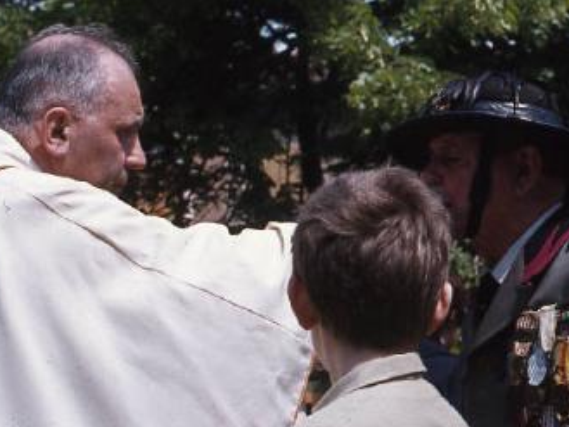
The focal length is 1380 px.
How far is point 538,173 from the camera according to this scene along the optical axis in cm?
291

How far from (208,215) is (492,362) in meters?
8.66

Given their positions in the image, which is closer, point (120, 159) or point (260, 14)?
point (120, 159)

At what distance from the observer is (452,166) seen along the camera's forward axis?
9.74 ft

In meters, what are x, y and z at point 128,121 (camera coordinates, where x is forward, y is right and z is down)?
(3.15, -0.35, -0.21)

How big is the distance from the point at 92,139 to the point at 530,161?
96cm

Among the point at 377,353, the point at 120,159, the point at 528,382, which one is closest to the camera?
the point at 377,353

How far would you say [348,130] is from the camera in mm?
10698

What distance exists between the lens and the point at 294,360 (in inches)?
103

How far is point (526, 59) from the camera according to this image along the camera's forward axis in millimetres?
11095

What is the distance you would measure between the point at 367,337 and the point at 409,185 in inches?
10.3

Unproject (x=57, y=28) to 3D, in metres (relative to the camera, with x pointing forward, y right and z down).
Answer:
(3.29, -0.53, -0.44)

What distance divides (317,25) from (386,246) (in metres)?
7.83

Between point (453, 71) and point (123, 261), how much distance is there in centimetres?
774

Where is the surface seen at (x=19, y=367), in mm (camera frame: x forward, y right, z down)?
(2601, -491, 286)

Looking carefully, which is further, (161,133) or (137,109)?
(161,133)

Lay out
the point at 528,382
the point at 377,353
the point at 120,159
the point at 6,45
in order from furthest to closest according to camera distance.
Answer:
1. the point at 6,45
2. the point at 120,159
3. the point at 528,382
4. the point at 377,353

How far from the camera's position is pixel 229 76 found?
11554 mm

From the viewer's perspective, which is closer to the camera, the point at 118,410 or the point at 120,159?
the point at 118,410

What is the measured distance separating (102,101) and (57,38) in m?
0.23

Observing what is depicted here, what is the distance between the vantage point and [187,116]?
36.9 ft

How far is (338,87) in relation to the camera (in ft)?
36.3

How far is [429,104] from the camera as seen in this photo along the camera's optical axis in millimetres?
3100
